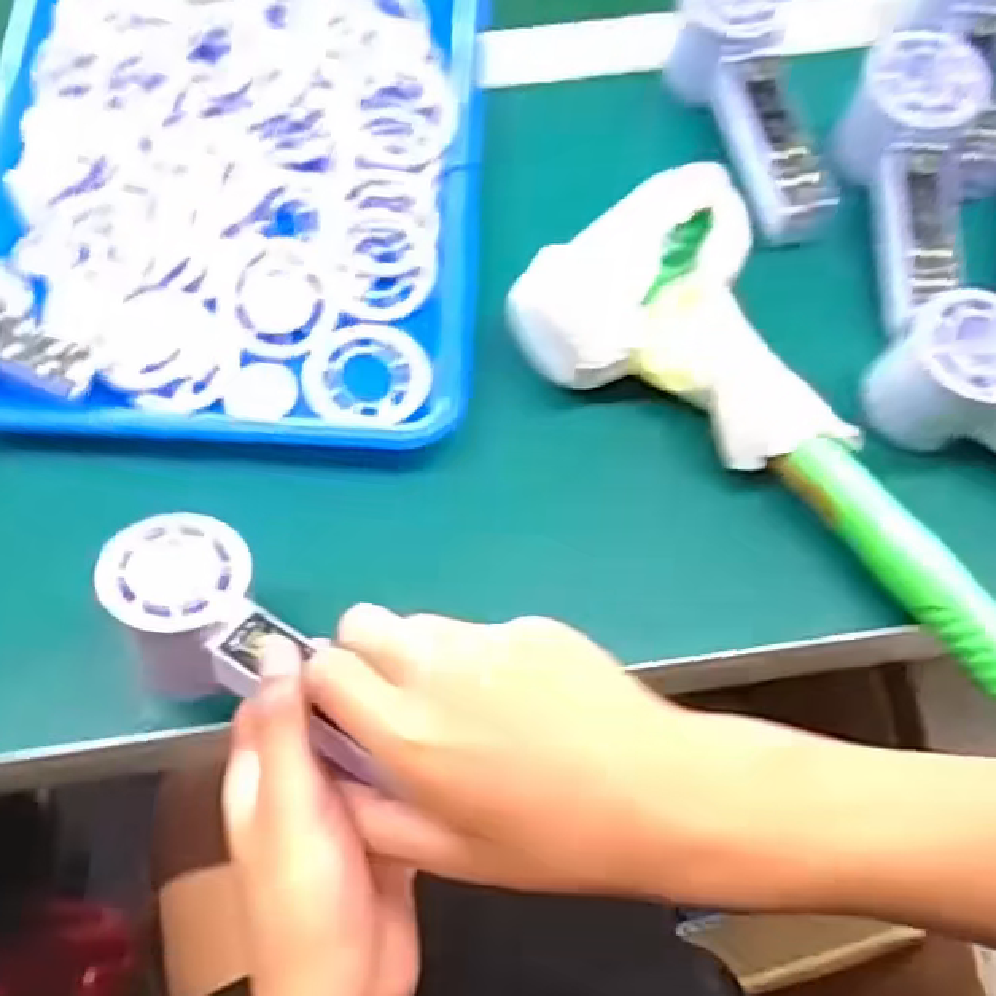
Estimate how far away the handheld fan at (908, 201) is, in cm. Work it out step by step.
Edges: (943, 31), (888, 337)
Physical size ≈ 15.8 cm
Size in the image = sqrt((943 - 888)^2 + (337 - 31)^2) = 311 px
Focal length ≈ 990 px
Depth = focal length * physical size / size in the image = 990 * 15.8 / 311 = 50.3 cm
